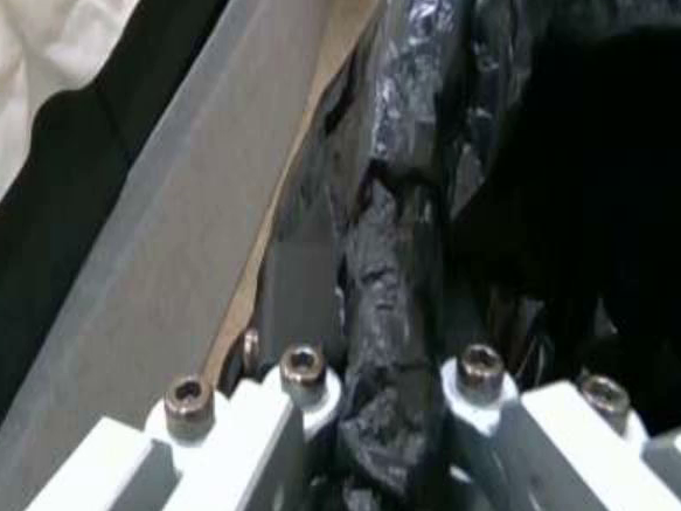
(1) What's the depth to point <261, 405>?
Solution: Depth: 8.7 cm.
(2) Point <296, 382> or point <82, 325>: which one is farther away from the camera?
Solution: Probably point <82, 325>.
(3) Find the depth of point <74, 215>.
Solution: Maybe 47.4 cm.
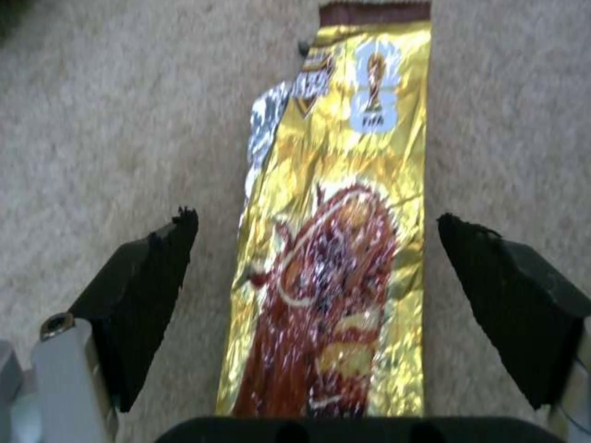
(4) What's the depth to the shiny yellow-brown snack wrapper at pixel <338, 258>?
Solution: Depth: 11.7 cm.
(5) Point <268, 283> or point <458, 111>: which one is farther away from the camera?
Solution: Probably point <458, 111>.
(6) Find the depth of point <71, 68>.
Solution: Maybe 14.5 cm.
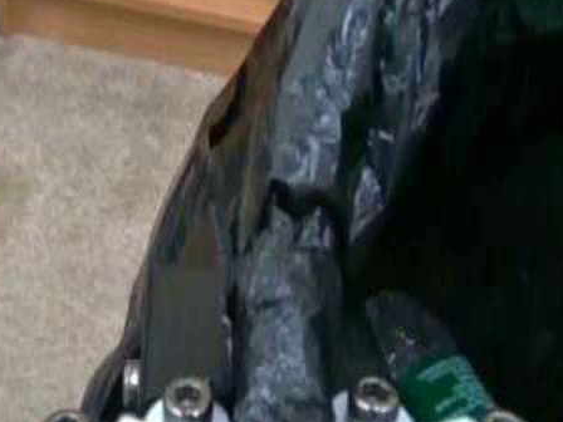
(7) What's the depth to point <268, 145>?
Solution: Depth: 12.3 cm.
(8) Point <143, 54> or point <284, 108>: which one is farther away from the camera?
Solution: Probably point <143, 54>.
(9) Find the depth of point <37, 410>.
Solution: Maybe 45.7 cm.
